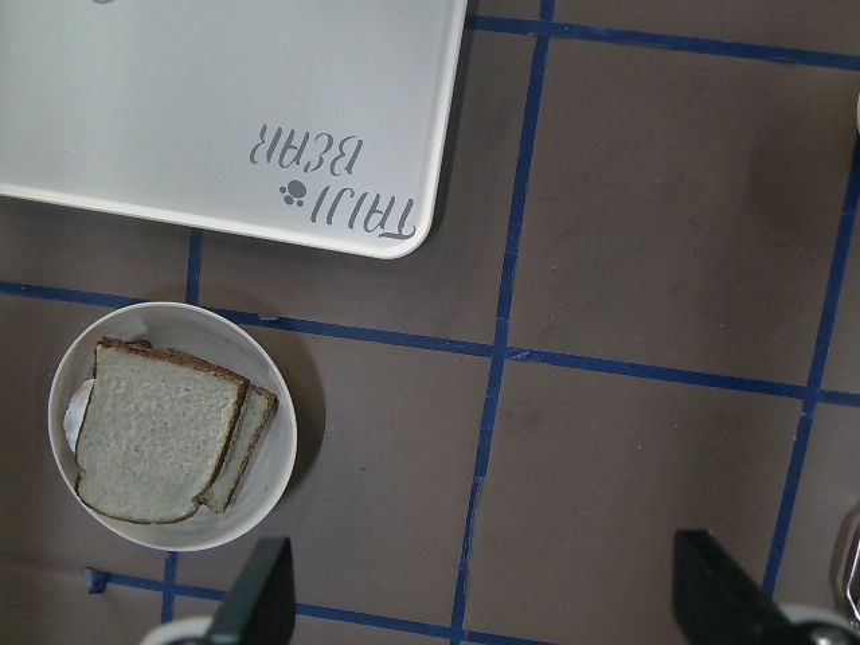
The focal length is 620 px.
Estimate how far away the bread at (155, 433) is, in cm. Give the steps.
Actual span ~ 14.1 cm
Edge pixels: (133, 522), (176, 351)
Span in pixels = sqrt((176 - 133)**2 + (522 - 351)**2) = 176 px
Distance = focal length * actual span / span in pixels = 620 * 14.1 / 176 = 49.7 cm
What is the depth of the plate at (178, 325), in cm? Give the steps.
Actual span ~ 20.0 cm
Edge pixels: (172, 303), (172, 550)
Span in pixels = 550 - 303 = 247 px
Distance = focal length * actual span / span in pixels = 620 * 20.0 / 247 = 50.2 cm
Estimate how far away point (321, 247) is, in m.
0.48
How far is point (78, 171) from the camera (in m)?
0.48
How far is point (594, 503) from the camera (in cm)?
48.9
